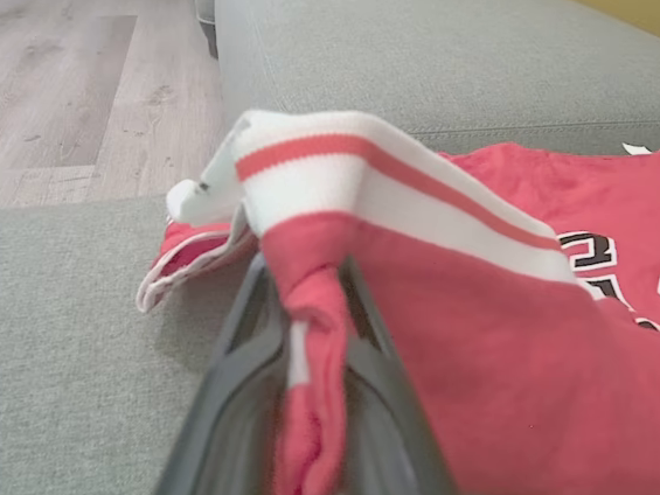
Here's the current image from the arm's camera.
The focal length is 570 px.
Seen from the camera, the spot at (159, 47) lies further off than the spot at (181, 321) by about 1.514 m.
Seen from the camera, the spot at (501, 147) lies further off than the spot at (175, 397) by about 0.136 m.
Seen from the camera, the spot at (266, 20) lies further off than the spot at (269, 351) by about 0.671 m.
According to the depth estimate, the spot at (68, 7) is 2.082 m from the camera.
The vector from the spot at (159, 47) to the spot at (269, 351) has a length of 1.855 m.
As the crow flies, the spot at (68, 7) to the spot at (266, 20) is 1.729 m.
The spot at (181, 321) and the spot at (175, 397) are 0.038 m apart.
